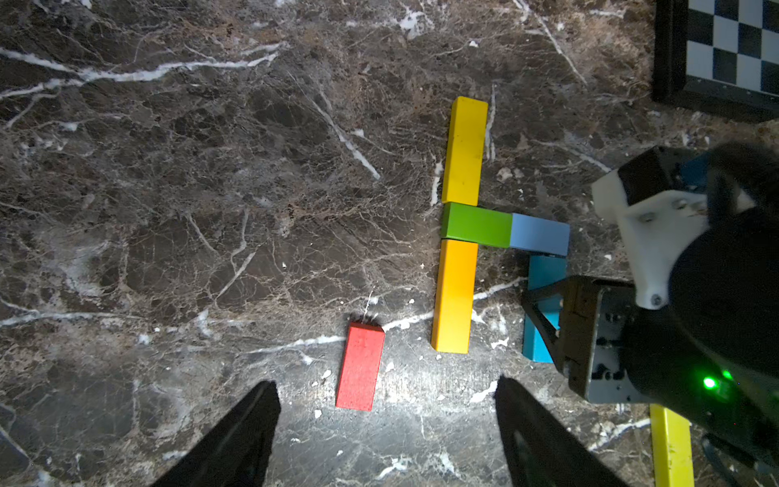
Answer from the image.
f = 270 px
Prompt: left or right of the jaws: the red block
Response: left

Prompt: Camera-to-red block range? Report lengths in centimeters. Round it. Say it as you would aloud.
Response: twenty-two centimetres

